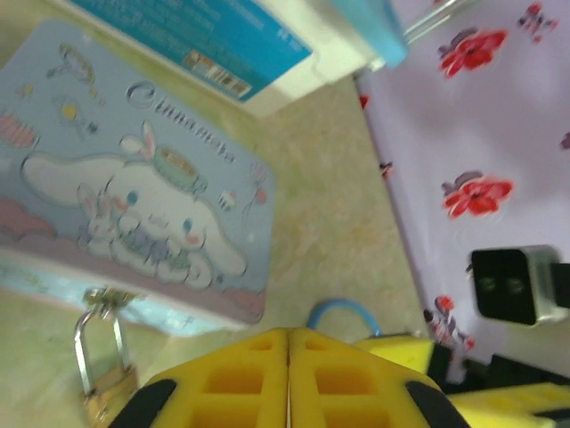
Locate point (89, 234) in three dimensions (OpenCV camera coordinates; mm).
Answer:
(-90, 10, 160)

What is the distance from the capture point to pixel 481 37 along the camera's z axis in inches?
25.65

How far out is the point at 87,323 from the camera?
0.701ft

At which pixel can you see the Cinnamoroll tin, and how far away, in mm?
(133, 178), 187 mm

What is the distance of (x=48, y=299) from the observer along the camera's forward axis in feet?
0.650

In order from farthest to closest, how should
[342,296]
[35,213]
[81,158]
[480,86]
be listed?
1. [480,86]
2. [342,296]
3. [81,158]
4. [35,213]

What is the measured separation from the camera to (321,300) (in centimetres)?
40.2

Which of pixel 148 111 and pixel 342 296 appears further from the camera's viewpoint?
pixel 342 296

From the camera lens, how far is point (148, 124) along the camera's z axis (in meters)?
0.206

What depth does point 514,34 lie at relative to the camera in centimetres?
61.9

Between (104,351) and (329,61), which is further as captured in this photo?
(329,61)

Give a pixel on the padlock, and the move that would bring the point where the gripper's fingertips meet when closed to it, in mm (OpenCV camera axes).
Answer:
(101, 361), offset (-114, 61, 118)

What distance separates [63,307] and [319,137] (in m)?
0.418

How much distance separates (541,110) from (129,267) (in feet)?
2.260

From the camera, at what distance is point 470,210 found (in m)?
0.643

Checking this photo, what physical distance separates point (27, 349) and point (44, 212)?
0.091 m

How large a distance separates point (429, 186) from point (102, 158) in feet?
2.103

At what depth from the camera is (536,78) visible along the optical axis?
1.948 ft

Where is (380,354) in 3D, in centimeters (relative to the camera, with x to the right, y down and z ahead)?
(5.6, 8.2, 20.2)
